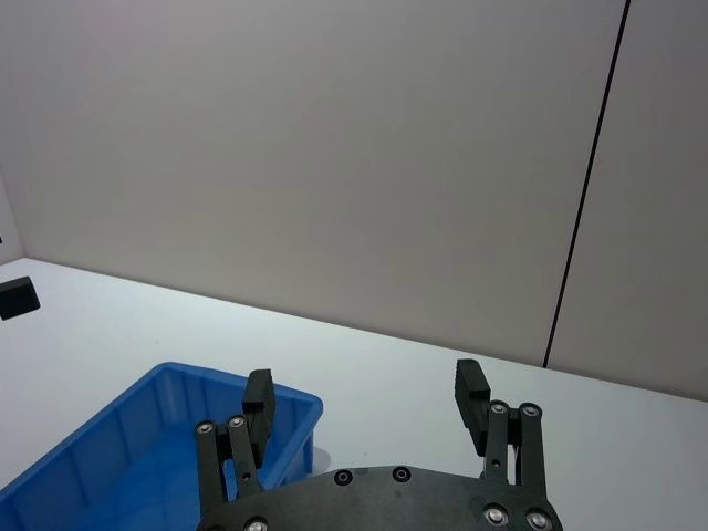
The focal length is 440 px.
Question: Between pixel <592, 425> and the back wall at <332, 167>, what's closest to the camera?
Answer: pixel <592, 425>

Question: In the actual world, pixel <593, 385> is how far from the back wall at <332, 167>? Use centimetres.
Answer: 42.4 cm

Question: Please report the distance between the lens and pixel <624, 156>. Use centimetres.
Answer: 45.2 cm

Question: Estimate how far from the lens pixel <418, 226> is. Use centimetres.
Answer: 56.2 cm

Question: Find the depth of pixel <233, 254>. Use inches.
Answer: 27.0 in

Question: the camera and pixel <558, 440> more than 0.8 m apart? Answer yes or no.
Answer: no

